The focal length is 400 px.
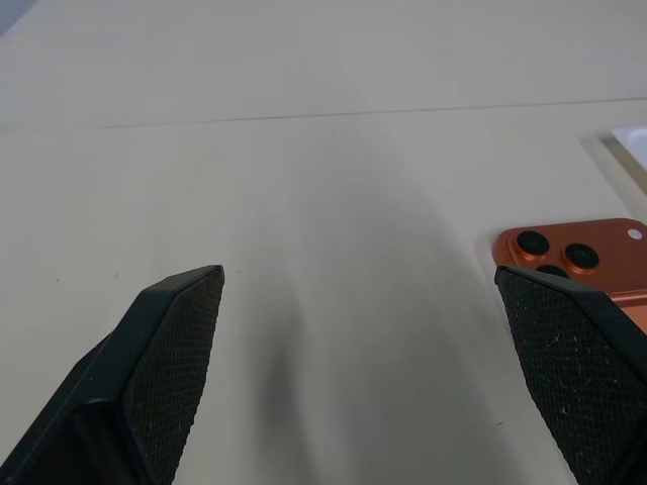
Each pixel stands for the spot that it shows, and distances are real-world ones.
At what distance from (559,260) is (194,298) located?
0.512ft

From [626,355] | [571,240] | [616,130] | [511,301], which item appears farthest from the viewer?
[616,130]

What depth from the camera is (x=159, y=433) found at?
65 mm

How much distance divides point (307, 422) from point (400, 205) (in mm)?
119

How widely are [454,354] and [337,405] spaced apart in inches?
1.97

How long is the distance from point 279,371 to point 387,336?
1.79 inches

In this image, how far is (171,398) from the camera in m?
0.069

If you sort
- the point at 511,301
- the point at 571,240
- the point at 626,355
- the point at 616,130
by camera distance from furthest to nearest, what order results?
the point at 616,130 > the point at 571,240 > the point at 511,301 > the point at 626,355

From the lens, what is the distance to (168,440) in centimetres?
6.8

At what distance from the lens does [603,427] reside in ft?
0.208

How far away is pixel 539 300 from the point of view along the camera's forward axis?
8.2 cm

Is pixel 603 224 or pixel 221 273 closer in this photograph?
pixel 221 273

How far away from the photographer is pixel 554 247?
175 millimetres

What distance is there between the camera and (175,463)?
2.78 inches

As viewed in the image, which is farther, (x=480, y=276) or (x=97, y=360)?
(x=480, y=276)

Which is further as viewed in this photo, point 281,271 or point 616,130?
point 616,130

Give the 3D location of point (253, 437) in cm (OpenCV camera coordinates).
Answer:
(-2.4, 6.7, 13.7)

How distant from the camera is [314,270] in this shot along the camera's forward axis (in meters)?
0.185

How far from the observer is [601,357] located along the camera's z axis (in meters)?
0.064

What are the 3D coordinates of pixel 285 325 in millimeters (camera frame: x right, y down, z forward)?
(-16, 34, 167)

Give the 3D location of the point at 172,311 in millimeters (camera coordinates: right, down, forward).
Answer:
(-27, 12, 70)

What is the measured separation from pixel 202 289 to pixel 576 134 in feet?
0.875
